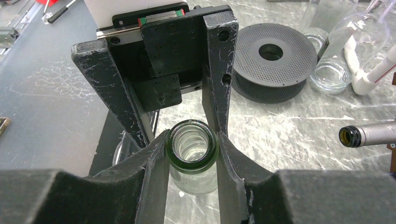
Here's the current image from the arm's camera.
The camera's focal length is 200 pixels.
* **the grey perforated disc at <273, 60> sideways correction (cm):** right 17
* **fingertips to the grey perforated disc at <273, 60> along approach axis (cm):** 31
